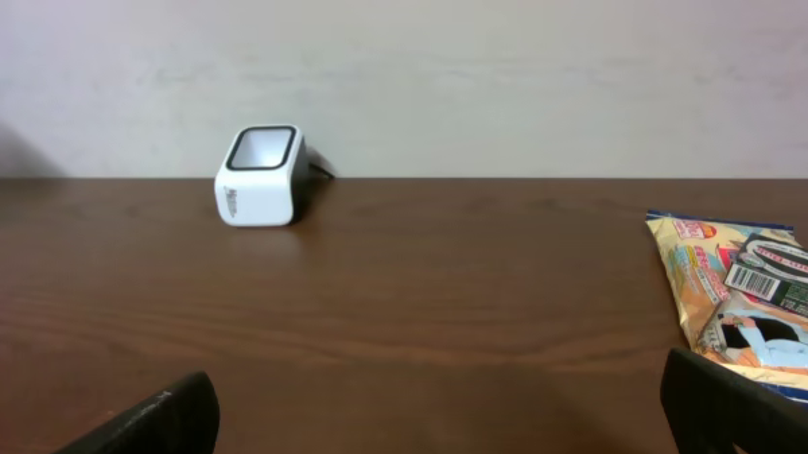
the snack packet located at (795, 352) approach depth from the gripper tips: 15.4 centimetres
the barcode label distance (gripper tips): 33.0 centimetres
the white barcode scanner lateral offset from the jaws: left 18.6 centimetres
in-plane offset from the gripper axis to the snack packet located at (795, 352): right 23.6 centimetres; down 11.0 centimetres
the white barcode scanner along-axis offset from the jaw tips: 39.6 centimetres
